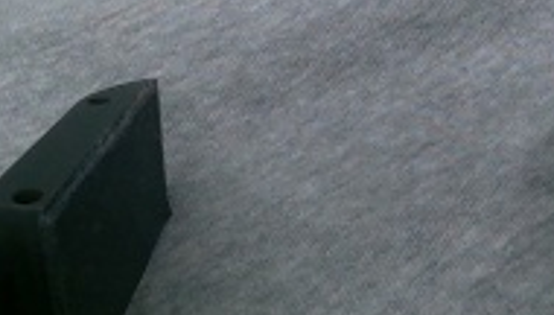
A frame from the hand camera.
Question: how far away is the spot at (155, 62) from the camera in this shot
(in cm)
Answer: I'd say 10.1 cm.

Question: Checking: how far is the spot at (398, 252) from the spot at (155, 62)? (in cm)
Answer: roughly 4.9 cm

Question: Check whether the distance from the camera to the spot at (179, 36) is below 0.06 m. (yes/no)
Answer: No.

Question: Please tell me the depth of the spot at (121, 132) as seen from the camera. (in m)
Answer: I'd estimate 0.077 m.

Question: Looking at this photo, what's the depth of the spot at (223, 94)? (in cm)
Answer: It's about 10.8 cm away.

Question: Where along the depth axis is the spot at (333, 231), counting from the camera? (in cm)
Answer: Depth: 10.3 cm.

